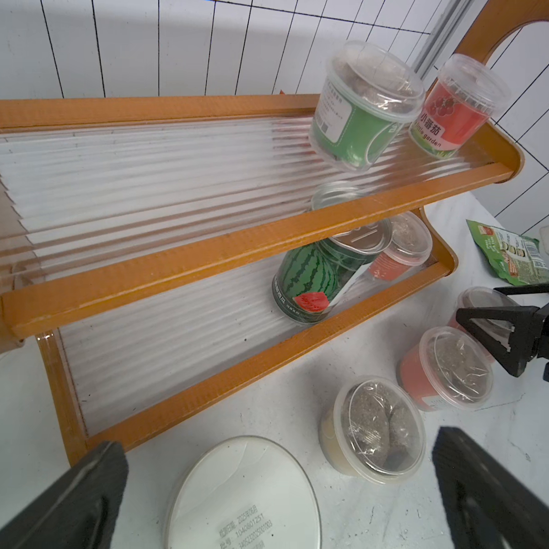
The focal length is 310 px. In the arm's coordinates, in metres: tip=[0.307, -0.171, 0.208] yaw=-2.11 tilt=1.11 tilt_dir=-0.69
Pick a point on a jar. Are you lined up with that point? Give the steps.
Jar: pixel (243, 495)
Spot straight below the gripper: (209, 475)
Offset right in the picture ≈ 0.019 m
Offset up in the picture ≈ -0.008 m
Picture right, in the arm's axes = (cos(yaw), sin(yaw)) = (cos(-2.11), sin(-2.11)) = (-0.513, -0.858)
Picture up, in the arm's axes = (-sin(yaw), cos(yaw)) = (0.858, -0.513)
Move = offset right × picture right + offset up × picture up = 0.019 × (-0.513, -0.858) + (-0.008) × (0.858, -0.513) = (-0.017, -0.012) m
Target = tip + move = (0.307, -0.171) + (-0.017, -0.012) = (0.290, -0.183) m
Length of the move = √((-0.017)² + (-0.012)²) = 0.021 m
Lined up (within 0.02 m)? 0.021 ≥ 0.02, so no
